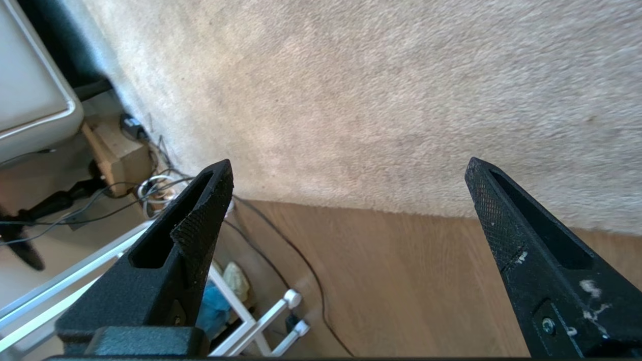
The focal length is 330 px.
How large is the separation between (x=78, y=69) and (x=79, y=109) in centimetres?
21.5

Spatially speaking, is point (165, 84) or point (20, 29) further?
point (20, 29)

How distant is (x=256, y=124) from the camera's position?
2.061 feet

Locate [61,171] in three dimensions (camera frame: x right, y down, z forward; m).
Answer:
(-1.056, -0.036, 1.333)

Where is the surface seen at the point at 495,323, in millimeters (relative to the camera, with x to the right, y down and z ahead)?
(259, 212, 481)

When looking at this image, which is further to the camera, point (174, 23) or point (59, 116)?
point (59, 116)

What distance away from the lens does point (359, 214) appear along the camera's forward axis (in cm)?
57.1

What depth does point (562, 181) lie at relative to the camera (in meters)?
0.306

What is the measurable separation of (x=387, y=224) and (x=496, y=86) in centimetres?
28.9

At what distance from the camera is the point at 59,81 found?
1020 millimetres

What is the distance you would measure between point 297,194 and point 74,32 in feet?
3.299

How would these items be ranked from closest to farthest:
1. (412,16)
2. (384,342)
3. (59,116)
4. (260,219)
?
(412,16), (384,342), (260,219), (59,116)

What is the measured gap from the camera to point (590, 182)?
0.949ft

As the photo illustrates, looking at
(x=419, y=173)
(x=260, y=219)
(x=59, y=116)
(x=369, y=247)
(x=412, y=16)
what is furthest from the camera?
(x=59, y=116)

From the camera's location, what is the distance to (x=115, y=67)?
39.44 inches

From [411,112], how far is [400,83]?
0.116 ft

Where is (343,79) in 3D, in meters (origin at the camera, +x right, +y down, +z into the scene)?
(0.028, -0.129, 0.423)

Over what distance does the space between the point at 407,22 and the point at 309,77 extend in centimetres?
16.9

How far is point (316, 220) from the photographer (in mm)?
684

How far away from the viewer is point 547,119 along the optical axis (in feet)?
0.943

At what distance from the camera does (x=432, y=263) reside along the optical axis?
0.508 m

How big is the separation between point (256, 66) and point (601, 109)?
1.458 feet

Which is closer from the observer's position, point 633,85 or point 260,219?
point 633,85
